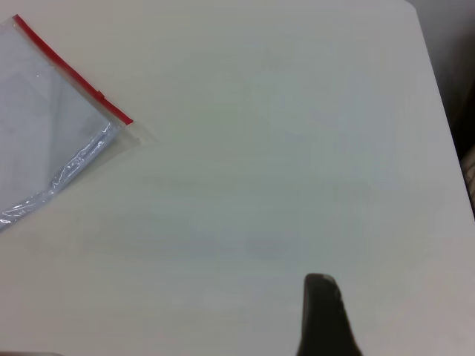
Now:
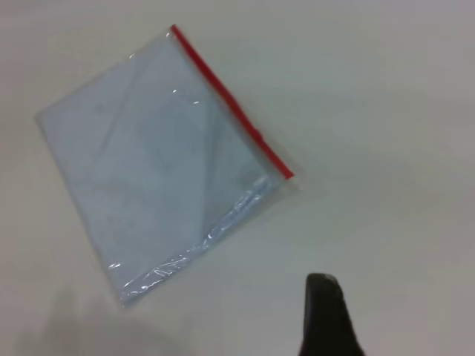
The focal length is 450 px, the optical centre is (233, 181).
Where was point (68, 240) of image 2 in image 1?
out of view
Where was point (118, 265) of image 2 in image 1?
out of view
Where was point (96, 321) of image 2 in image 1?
out of view
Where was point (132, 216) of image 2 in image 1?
out of view
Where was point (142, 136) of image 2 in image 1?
out of view
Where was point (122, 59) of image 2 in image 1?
out of view
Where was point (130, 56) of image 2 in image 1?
out of view
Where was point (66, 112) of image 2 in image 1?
out of view
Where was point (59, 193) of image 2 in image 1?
out of view
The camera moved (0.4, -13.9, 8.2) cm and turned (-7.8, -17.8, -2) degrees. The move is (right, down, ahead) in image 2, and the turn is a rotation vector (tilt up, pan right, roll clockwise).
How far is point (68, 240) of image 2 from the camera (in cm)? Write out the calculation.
Same point in image 1: out of view, so can't triangulate
Depth ≈ 52.5 cm
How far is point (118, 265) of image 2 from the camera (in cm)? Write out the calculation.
Same point in image 1: out of view, so can't triangulate
Depth ≈ 49.5 cm
